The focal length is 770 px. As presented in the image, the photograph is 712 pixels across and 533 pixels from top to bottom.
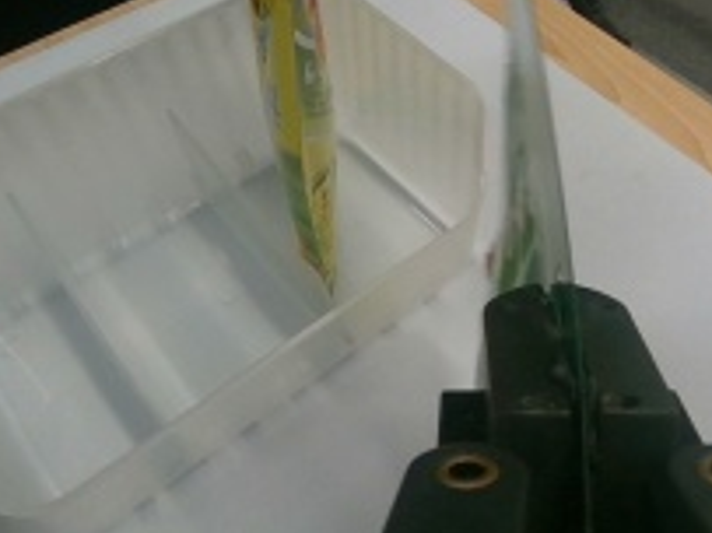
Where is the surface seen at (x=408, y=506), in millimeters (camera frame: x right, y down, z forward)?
(5, 21, 66)

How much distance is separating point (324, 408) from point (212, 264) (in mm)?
100

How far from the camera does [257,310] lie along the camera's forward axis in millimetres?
370

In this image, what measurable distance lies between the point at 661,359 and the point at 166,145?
0.824 ft

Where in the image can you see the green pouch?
(524,149)

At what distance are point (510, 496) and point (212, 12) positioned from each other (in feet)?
1.09

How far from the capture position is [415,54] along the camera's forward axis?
0.34 metres

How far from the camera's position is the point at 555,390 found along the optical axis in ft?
0.27

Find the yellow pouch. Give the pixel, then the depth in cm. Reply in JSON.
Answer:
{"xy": [292, 57], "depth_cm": 23.6}

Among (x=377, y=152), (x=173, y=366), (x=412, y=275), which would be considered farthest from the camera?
(x=377, y=152)

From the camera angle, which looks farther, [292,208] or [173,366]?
[173,366]

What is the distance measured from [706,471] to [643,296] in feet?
0.97

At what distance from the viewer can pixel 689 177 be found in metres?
0.38

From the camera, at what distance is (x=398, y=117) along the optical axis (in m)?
0.38

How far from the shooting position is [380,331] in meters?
0.35

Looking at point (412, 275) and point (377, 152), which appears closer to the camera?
point (412, 275)

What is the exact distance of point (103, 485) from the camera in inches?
11.18

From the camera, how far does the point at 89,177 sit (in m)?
0.37

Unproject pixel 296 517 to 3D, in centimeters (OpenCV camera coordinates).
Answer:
(-2.3, 10.0, 30.8)
